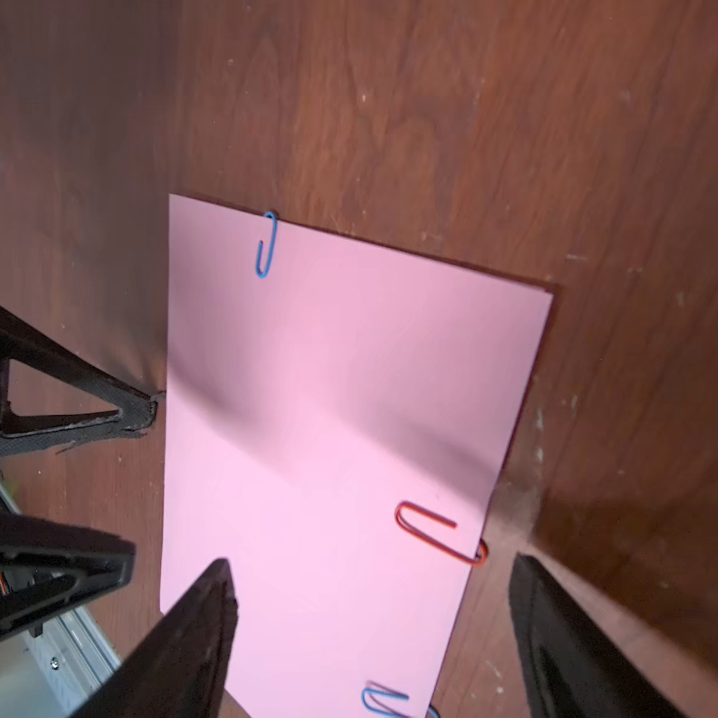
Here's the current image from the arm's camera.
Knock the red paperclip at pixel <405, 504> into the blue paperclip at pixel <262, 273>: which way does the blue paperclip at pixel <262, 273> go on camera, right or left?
left
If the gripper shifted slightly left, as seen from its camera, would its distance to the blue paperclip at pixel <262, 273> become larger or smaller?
smaller
